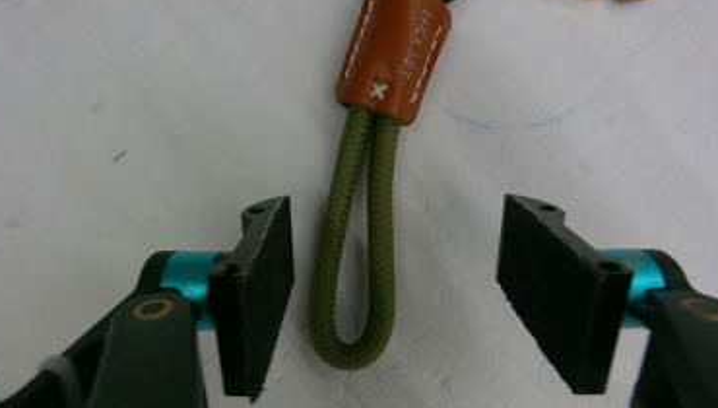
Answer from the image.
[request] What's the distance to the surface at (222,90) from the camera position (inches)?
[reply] Approx. 4.6 inches.
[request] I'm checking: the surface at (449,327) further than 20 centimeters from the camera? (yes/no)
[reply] No.
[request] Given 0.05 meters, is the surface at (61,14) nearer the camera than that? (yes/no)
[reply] No.
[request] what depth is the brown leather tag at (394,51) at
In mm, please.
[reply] Approx. 106 millimeters.
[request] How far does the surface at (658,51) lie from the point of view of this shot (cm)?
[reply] Approx. 12.5 centimeters.
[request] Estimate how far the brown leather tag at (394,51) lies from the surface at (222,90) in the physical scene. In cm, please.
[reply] Approx. 4.8 centimeters.
